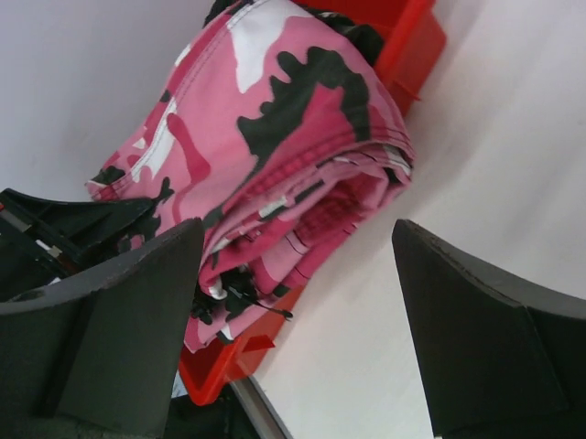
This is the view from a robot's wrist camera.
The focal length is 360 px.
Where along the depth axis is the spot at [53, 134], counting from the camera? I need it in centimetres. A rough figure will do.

About 44 cm

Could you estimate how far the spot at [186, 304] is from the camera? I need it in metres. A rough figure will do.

About 0.13 m

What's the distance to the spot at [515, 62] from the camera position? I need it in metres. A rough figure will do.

About 0.29 m

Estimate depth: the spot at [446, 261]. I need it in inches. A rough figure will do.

About 4 in

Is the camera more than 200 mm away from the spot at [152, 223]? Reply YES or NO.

YES

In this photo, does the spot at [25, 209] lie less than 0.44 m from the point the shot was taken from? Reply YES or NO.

YES

